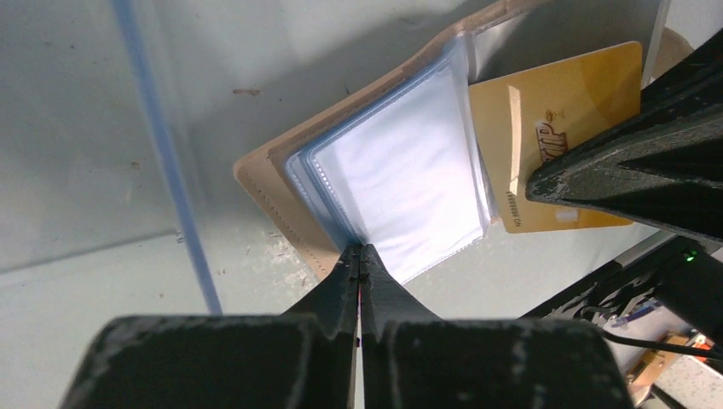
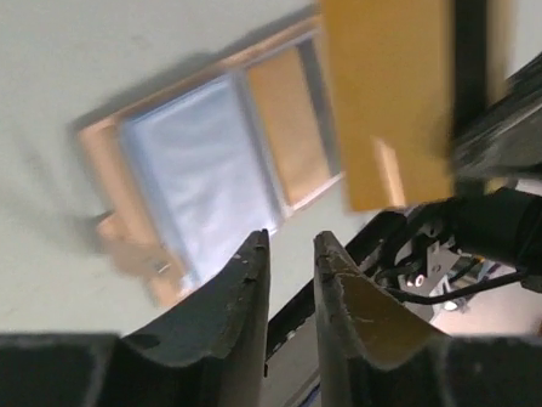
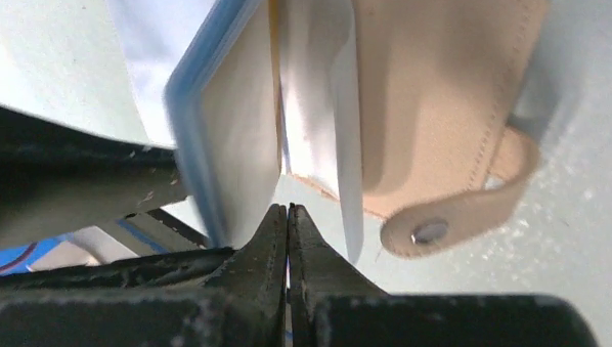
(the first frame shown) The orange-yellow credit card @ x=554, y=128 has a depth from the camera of 135 mm.
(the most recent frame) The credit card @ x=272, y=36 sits 135 mm from the camera.
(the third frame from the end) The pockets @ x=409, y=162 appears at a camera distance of 134 mm.
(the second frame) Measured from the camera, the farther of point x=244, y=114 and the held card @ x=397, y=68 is point x=244, y=114.
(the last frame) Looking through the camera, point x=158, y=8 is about 168 mm away.
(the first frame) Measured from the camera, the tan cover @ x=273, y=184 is 120 mm away.
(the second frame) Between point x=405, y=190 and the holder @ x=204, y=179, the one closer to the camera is point x=405, y=190.
